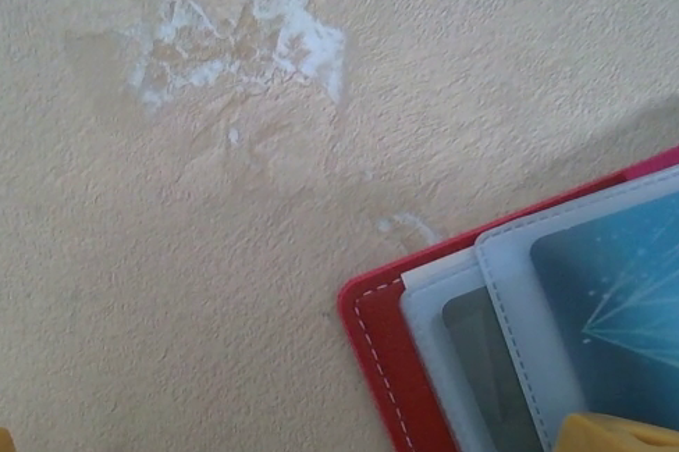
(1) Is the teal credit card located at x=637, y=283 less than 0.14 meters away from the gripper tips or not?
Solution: Yes.
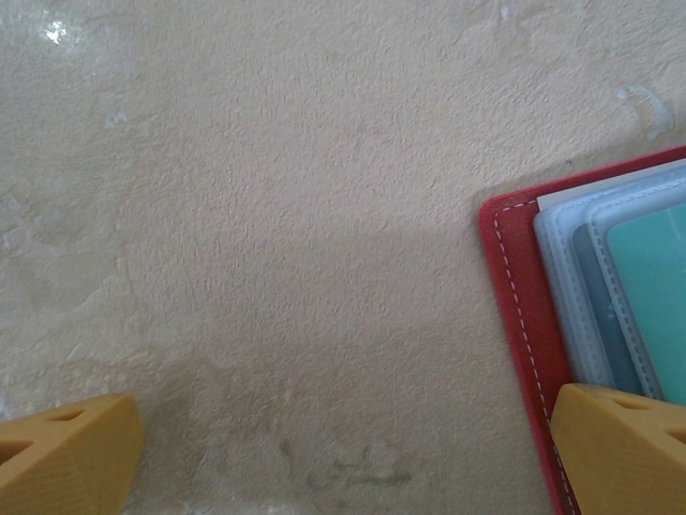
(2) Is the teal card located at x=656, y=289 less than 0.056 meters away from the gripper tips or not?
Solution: No.
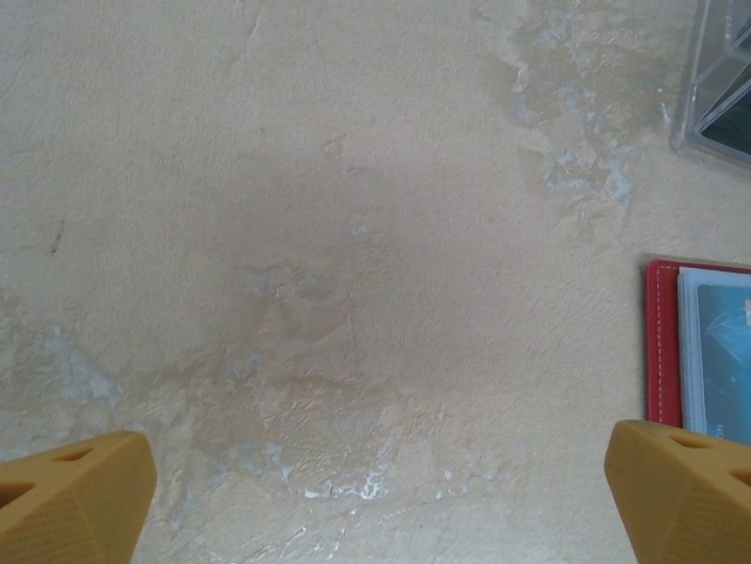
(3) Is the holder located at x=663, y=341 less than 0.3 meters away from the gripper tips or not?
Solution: Yes.
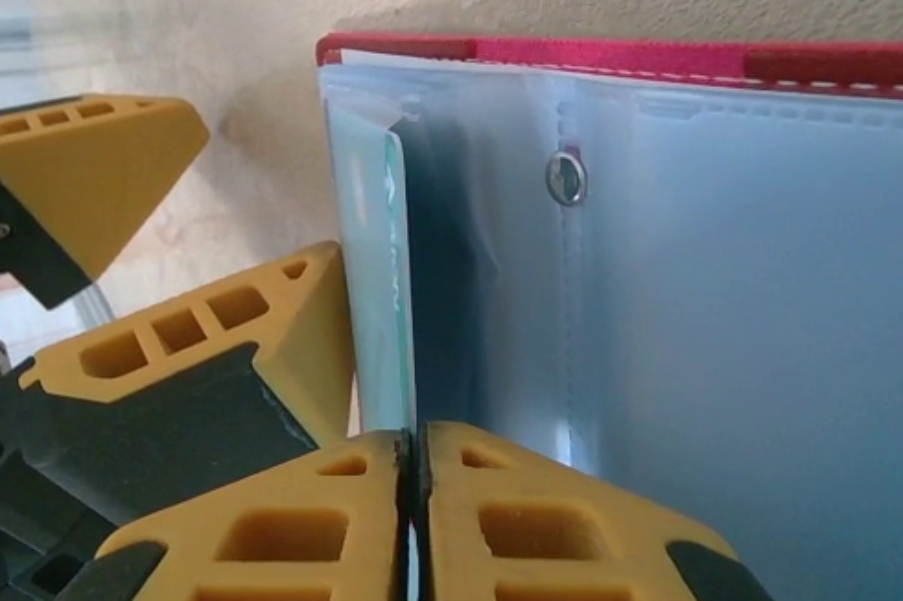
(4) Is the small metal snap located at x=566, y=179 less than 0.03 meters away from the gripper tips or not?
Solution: No.
